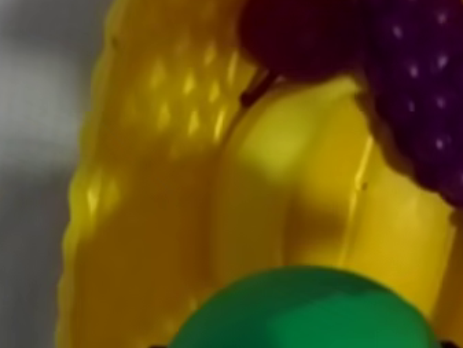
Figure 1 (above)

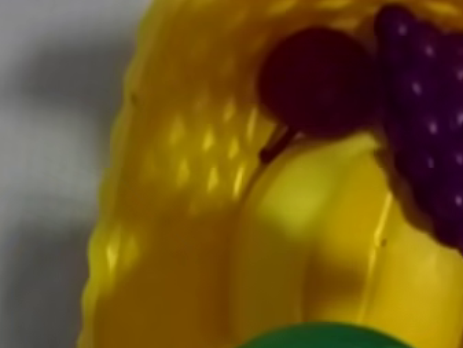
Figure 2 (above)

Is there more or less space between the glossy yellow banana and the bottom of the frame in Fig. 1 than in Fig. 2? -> more
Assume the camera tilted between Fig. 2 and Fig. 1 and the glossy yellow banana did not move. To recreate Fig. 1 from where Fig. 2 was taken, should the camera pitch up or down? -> down
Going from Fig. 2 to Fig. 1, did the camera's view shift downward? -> yes
